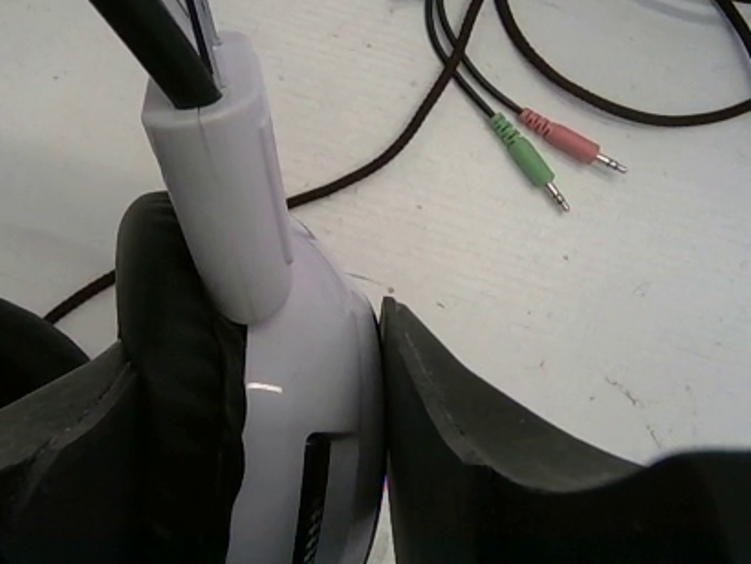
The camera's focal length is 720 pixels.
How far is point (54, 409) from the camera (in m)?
0.088
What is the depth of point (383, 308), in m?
0.144
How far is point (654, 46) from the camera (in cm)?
30.3
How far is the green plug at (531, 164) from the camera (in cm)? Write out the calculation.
Real span ≈ 4.7 cm
Opposite edges: (494, 116), (566, 209)
Apparent span = sqrt((566 - 494)^2 + (209 - 116)^2) = 118 px
Depth = focal length * real span / apparent span = 720 * 4.7 / 118 = 28.7 cm
